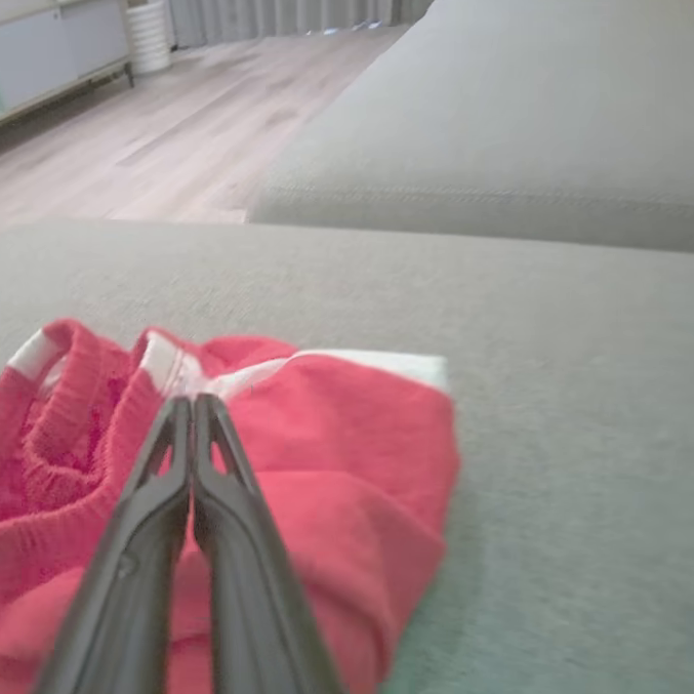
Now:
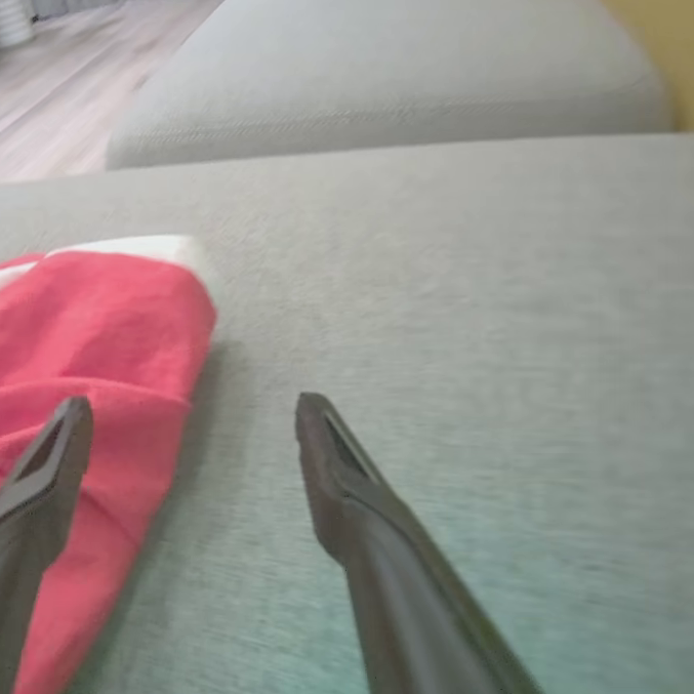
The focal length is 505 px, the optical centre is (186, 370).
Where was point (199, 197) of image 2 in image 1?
[378, 276]
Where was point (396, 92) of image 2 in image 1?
[581, 179]
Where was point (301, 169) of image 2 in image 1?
[492, 261]
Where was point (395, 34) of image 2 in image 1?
[582, 116]
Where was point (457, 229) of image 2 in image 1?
[690, 367]
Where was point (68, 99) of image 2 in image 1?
[198, 129]
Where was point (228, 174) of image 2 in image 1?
[407, 254]
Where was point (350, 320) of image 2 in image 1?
[572, 457]
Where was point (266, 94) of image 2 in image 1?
[433, 163]
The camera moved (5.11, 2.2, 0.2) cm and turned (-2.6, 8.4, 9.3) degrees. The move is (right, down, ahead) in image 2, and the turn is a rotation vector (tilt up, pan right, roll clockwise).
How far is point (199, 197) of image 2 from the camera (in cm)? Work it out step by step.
Same point in image 1: (378, 276)
Lens distortion: small
Without the rotation = (378, 276) rotated by (2.6, -8.4, -9.3) degrees = (280, 233)
Shift in x = 280 - 199 = 81 px
Pixels from centre = 280 - 186 = 94 px
Depth = (focal length × move right - pixels from centre × move ahead) / shift = (505 × 5.11 - 94 × 0.2) / 81 = (2580.55 - 18.8) / 81 = 2561.75 / 81 = 31.6 cm
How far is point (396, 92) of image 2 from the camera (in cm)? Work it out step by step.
Same point in image 1: (581, 179)
Lens distortion: too large to triangulate
Depth ≈ 45.7 cm
